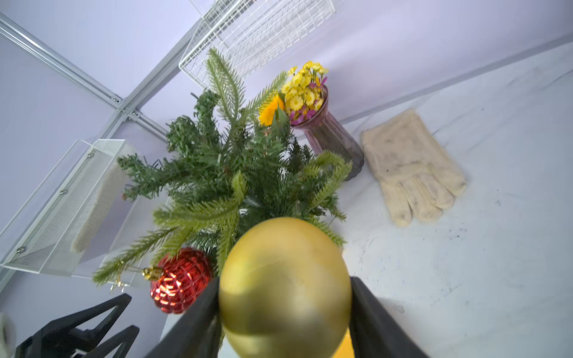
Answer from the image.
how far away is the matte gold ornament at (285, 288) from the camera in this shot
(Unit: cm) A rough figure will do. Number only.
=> 7
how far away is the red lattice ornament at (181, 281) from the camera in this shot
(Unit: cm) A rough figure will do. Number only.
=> 17
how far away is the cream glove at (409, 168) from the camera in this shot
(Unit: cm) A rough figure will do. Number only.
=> 42
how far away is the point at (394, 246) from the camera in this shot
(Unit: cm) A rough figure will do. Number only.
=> 38
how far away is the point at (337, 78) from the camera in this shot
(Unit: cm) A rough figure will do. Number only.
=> 53
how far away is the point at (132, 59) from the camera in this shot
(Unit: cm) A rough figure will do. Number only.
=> 56
